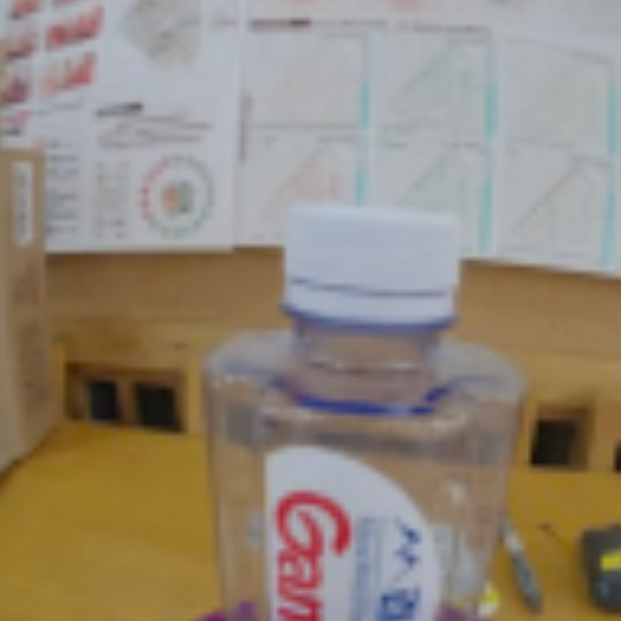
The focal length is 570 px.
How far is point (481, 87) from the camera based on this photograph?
50.6cm

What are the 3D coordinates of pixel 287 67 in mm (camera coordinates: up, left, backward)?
(248, 25, -538)

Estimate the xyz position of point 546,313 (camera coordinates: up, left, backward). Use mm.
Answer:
(2, -237, -539)

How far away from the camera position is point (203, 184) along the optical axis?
0.57 m

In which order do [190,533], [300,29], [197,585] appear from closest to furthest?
[197,585], [190,533], [300,29]

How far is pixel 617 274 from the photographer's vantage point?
19.99 inches

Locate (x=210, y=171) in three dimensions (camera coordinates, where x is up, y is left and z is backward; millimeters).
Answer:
(145, 103, -568)

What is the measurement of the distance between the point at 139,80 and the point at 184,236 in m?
0.19

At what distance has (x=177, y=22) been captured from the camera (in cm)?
55.0

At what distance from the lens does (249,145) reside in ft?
1.83

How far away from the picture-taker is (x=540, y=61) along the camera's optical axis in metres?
0.49

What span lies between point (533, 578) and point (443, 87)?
44.0cm

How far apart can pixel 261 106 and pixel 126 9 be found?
0.22 m

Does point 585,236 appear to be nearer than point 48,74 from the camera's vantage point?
Yes

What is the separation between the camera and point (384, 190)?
0.54 meters

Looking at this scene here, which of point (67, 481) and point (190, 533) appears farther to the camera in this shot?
point (67, 481)

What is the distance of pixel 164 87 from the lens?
56.3cm

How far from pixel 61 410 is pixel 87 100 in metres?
0.36

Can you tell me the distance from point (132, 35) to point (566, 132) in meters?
0.47

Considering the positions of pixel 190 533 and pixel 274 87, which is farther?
pixel 274 87

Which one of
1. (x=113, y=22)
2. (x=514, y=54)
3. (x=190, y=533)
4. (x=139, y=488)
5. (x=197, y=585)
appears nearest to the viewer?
(x=197, y=585)

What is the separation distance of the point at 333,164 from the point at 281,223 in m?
0.08

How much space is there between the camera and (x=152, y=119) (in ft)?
1.87
